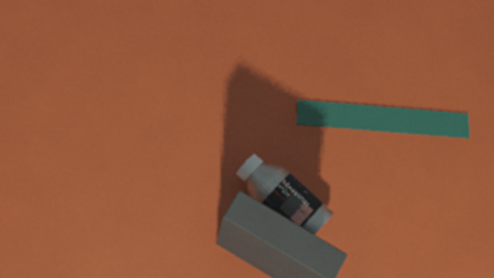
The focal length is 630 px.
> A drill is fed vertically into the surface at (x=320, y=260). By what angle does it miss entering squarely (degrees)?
0
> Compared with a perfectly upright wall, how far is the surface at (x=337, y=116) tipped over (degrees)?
90
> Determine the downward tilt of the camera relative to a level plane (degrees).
73
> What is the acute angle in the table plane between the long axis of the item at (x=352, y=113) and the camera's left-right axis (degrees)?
3
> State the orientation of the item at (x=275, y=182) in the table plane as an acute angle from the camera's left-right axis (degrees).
43
